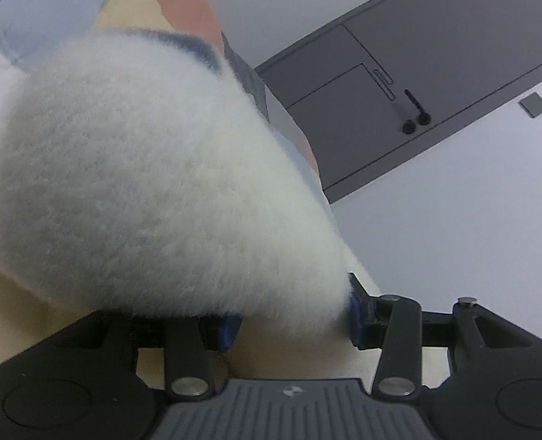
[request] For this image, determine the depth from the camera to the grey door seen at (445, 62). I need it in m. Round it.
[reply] 1.3 m
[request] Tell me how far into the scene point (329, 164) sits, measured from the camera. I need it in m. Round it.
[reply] 1.4 m
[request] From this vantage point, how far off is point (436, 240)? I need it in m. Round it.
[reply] 1.1 m
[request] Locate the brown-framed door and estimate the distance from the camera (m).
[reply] This image doesn't seem to have a brown-framed door in it.
